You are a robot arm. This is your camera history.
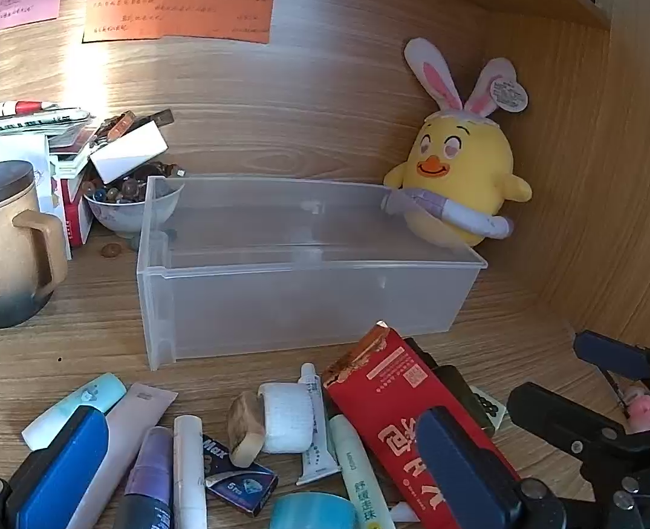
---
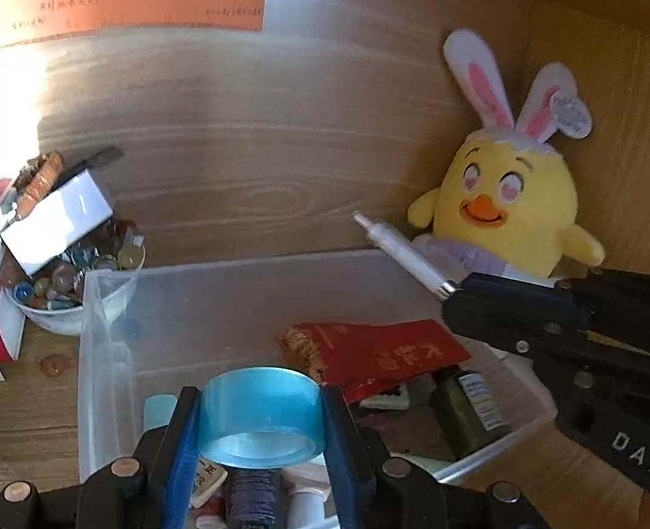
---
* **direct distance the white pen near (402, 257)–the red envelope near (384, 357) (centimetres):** 9.5
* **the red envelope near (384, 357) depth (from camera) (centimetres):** 23.7
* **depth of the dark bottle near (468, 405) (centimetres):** 20.7
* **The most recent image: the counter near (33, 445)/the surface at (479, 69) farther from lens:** surface at (479, 69)
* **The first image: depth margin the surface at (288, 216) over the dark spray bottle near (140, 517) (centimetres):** 25.6
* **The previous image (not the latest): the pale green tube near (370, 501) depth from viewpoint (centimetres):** 14.5
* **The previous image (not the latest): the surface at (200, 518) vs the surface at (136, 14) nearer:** surface at (200, 518)
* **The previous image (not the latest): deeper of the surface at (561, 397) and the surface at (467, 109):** surface at (467, 109)
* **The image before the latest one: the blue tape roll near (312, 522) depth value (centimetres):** 12.5
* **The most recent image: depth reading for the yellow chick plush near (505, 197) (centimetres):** 30.1
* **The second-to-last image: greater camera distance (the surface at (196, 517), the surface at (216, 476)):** surface at (216, 476)
